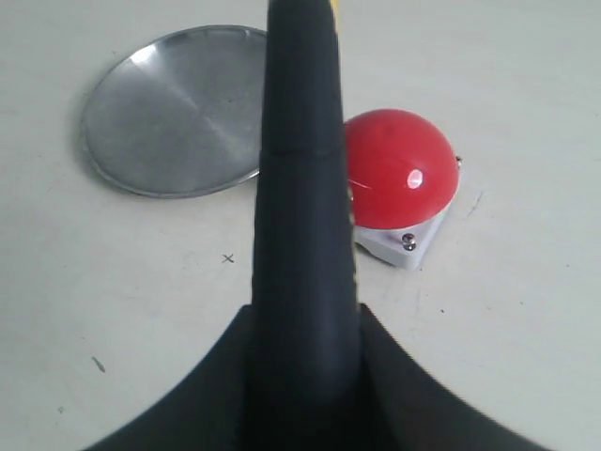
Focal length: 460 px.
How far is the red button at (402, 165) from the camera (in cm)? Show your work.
Physical span ≈ 7.4 cm
Edges: (396, 109), (409, 225)
Apparent span = √((409 - 396)² + (225 - 109)²) = 117 px
Depth = focal length × physical span / apparent span = 460 × 7.4 / 117 = 29.1 cm
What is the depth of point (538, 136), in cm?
35.0
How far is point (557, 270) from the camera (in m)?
0.293
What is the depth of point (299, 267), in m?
0.086
